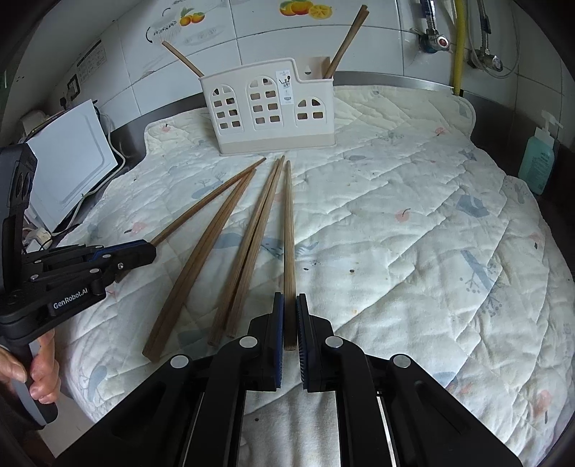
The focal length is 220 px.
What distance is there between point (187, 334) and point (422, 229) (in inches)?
8.02

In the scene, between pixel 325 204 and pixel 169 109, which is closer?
pixel 325 204

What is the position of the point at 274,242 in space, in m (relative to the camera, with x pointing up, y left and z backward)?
(0.002, 0.010, -0.181)

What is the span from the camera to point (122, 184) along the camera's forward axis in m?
0.354

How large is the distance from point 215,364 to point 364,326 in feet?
0.298

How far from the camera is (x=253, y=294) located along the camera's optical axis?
5.94 inches

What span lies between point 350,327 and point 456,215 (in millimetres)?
158

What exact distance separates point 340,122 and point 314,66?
0.136 m

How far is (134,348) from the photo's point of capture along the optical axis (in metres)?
0.125

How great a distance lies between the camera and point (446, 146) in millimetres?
289

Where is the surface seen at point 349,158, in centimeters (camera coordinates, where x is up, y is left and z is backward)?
(11.5, -8.3, -27.1)

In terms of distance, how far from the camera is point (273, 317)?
0.317 feet

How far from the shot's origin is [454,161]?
0.249 metres

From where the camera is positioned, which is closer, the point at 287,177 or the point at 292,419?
the point at 292,419

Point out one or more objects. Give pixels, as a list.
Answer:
- teal soap bottle (537, 160)
- white appliance (72, 162)

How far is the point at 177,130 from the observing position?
436 mm

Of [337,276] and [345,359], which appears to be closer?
[345,359]

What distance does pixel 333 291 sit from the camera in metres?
0.140
